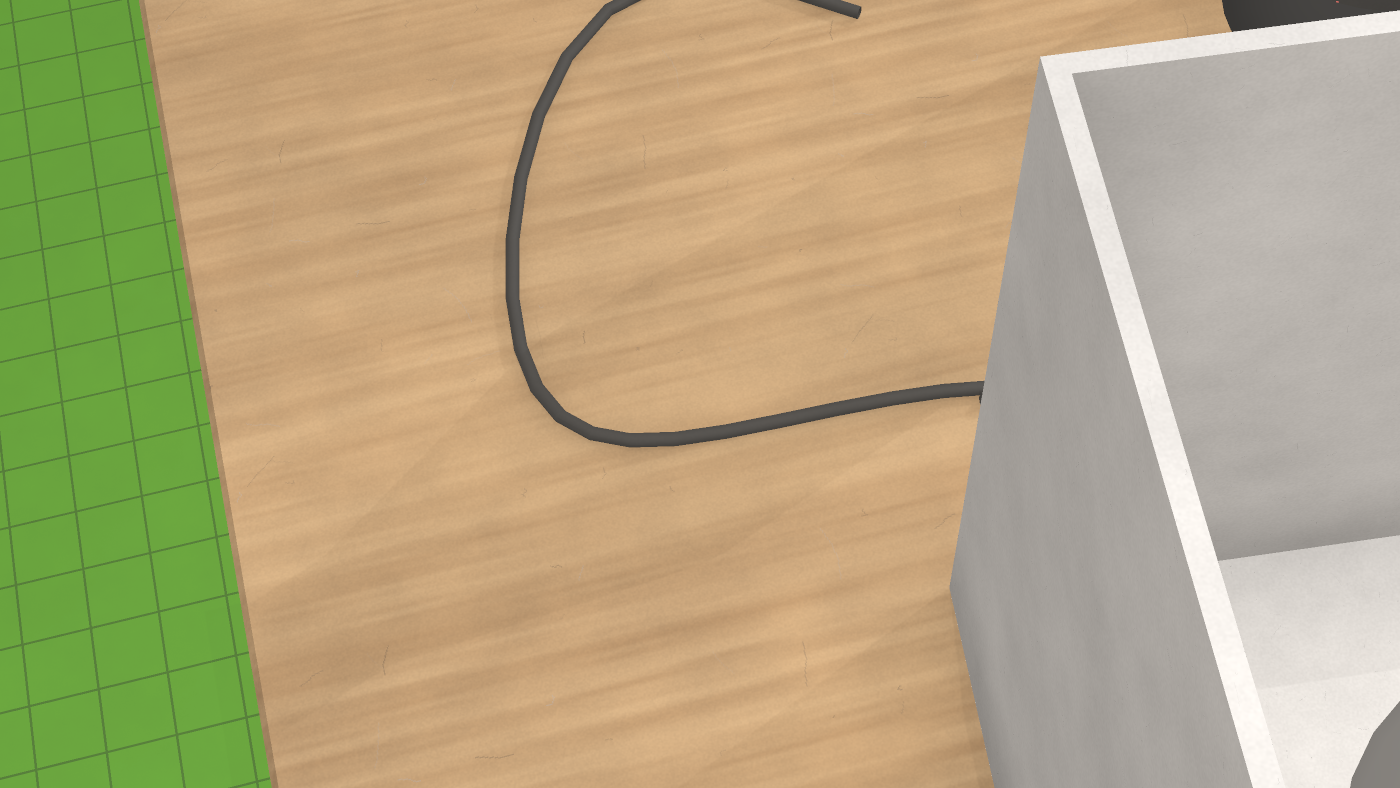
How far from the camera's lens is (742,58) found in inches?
26.64

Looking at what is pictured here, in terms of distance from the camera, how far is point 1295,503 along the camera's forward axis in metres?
0.556

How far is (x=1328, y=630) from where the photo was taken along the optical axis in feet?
1.865

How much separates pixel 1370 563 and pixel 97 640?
36.71 inches

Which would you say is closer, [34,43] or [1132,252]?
[1132,252]

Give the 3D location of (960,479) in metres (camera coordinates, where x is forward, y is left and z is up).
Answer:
(0.598, -0.072, -0.024)

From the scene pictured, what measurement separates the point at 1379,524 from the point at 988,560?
12.6 cm

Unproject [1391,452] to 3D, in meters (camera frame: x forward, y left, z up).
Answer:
(0.539, -0.172, -0.015)

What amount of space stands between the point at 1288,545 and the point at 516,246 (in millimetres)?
235

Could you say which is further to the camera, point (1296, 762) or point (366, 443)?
point (366, 443)

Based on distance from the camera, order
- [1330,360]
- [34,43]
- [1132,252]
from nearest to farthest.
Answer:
[1132,252]
[1330,360]
[34,43]

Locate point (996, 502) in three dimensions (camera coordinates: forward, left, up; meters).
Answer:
(0.495, -0.068, -0.025)

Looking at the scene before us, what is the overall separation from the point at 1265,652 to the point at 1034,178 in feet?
0.681

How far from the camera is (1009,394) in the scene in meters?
0.463

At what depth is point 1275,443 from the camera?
0.526 metres

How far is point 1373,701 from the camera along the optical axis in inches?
21.96

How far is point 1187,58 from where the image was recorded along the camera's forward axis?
1.283 ft

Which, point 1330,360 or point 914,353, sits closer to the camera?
point 1330,360

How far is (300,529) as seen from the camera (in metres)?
0.595

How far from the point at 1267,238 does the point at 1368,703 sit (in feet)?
0.548

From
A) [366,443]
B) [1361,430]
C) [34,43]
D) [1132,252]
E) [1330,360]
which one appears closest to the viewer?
[1132,252]

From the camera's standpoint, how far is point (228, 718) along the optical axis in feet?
4.251
